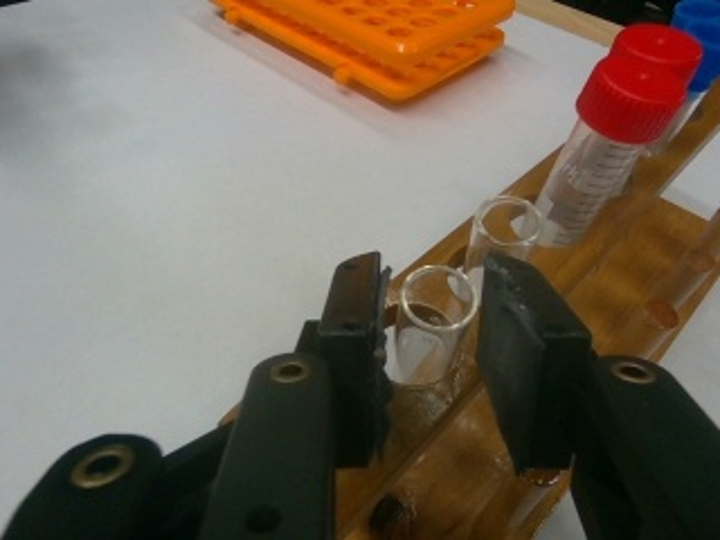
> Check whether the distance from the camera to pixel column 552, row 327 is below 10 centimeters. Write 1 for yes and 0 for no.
1
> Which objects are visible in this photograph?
Gripper jaws, glass tubes, capped tubes, a wooden rack and an orange plastic rack.
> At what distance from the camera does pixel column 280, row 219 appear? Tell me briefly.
The camera is 26.8 centimeters from pixel column 280, row 219.
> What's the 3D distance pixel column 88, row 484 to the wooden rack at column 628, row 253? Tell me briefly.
Just about 23.5 centimeters.
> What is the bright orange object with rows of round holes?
It is a plastic rack for holding tubes.
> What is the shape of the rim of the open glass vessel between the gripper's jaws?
The rim is circular.
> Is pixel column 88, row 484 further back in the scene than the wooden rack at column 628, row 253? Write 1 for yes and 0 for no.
0
